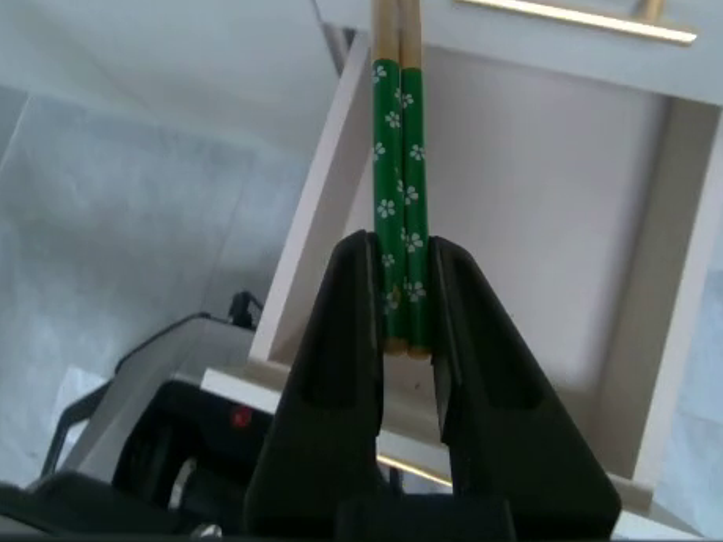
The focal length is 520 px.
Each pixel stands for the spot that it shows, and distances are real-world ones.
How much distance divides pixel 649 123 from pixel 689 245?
0.612ft

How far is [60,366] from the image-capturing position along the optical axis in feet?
3.353

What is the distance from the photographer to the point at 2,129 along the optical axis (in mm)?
1063

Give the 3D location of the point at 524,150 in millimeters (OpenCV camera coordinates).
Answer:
(189, -141, 595)

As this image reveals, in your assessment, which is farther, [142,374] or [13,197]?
[13,197]

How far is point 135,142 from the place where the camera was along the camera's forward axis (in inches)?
41.84

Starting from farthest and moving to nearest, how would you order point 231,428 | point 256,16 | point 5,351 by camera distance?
point 5,351
point 231,428
point 256,16

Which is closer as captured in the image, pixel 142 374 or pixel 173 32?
pixel 173 32

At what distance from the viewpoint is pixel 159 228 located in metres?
1.034

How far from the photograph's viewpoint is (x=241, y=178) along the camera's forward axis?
1.019 meters

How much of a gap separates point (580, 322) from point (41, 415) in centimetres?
101.4

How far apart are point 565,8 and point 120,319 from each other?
3.145ft

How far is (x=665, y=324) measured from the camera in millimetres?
456

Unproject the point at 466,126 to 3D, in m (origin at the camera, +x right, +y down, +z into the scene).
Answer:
(0.124, -0.173, 0.610)

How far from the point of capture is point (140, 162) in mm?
1056

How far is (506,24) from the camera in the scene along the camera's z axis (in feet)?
1.187

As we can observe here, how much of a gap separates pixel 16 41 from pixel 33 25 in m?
0.111

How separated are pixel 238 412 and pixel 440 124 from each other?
46.8 cm

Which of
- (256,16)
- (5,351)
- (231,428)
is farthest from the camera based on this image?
(5,351)

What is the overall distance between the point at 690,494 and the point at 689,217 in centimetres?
64.7

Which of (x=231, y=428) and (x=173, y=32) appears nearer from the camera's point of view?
(x=173, y=32)

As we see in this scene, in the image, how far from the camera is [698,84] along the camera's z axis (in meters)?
0.364

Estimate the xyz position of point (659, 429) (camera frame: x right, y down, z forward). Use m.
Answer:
(0.254, 0.136, 0.436)
